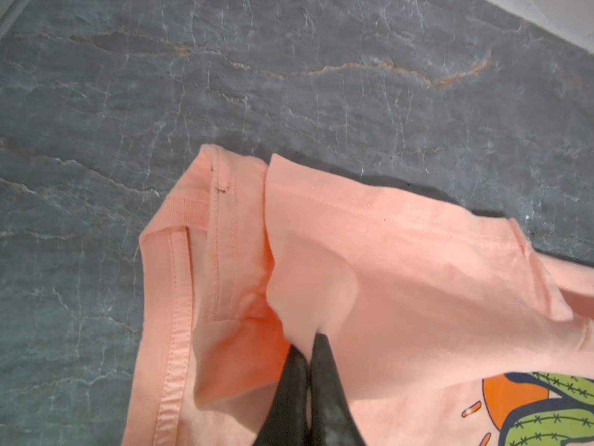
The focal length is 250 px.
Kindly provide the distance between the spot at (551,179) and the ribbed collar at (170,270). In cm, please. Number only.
30.2
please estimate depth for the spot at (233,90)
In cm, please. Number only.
17.9
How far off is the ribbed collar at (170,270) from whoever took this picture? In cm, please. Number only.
15.4
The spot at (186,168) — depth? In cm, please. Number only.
16.6
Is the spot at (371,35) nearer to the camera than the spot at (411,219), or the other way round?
spot at (411,219)
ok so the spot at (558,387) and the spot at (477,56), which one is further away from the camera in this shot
spot at (477,56)
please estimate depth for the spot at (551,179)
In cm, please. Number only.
20.0
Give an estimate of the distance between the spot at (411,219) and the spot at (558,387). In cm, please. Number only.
14.7
